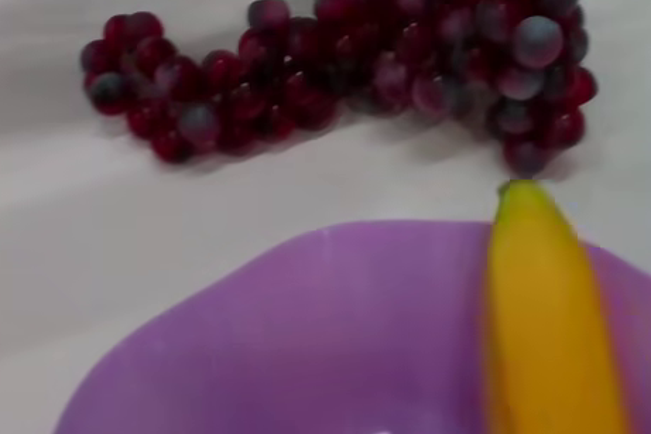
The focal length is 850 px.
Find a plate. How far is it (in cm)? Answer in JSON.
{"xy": [277, 339], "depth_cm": 26.6}
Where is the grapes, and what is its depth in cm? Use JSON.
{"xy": [348, 62], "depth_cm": 37.2}
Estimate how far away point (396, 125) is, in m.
0.38
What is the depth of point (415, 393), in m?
0.27
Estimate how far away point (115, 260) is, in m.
0.33
